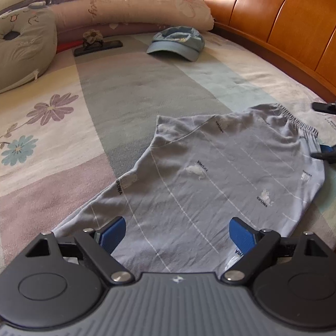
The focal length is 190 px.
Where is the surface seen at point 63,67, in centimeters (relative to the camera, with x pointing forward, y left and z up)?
(42.8, 29.5, 28.4)

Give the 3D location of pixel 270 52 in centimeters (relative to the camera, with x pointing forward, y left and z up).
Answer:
(63.4, -43.0, 50.4)

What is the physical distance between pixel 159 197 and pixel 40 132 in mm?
232

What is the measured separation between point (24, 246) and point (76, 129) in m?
0.190

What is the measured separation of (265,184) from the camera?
0.243 m

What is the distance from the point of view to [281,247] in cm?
8.6

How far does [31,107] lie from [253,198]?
0.435 m

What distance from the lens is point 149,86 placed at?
1.216ft

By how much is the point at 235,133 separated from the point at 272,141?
71 mm

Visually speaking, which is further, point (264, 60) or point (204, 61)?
point (264, 60)

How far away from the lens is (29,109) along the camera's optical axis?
0.307m

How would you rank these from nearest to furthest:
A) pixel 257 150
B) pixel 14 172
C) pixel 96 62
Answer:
pixel 14 172 → pixel 257 150 → pixel 96 62

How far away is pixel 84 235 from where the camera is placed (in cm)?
9.6

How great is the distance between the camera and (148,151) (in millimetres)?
232

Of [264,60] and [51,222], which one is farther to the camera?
[264,60]

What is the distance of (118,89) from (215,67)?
30.3 centimetres

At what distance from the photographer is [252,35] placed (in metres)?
0.681

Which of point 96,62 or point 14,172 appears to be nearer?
point 14,172

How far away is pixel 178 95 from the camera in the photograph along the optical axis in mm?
356

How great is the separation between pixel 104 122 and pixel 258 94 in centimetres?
36.2

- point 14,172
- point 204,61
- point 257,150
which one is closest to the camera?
point 14,172

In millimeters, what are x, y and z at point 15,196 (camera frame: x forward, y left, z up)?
(192, 203, -35)

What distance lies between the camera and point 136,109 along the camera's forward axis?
31.6 centimetres
